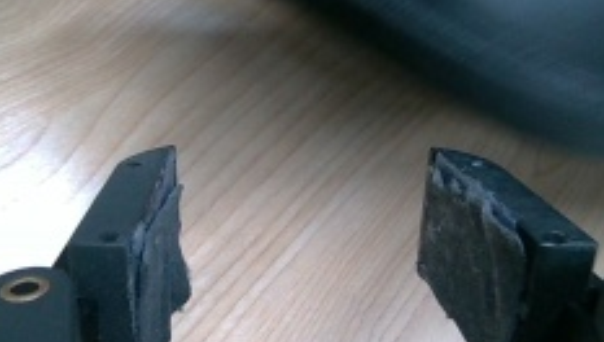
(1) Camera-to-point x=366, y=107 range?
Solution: The depth at point x=366, y=107 is 215 mm.
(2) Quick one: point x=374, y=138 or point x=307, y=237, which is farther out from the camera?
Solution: Of the pair point x=307, y=237 and point x=374, y=138, the one farther out is point x=374, y=138.
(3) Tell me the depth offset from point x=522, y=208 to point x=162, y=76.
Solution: The difference in camera distance, point x=162, y=76 minus point x=522, y=208, is 96 mm.
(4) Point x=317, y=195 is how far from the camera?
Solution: In camera coordinates, point x=317, y=195 has a depth of 189 mm.
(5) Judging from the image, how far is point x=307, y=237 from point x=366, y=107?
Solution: Point x=307, y=237 and point x=366, y=107 are 61 mm apart.
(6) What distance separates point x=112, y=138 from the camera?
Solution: In this image, the depth of point x=112, y=138 is roughly 166 mm.
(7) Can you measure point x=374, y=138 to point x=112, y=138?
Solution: The actual distance between point x=374, y=138 and point x=112, y=138 is close to 94 mm.
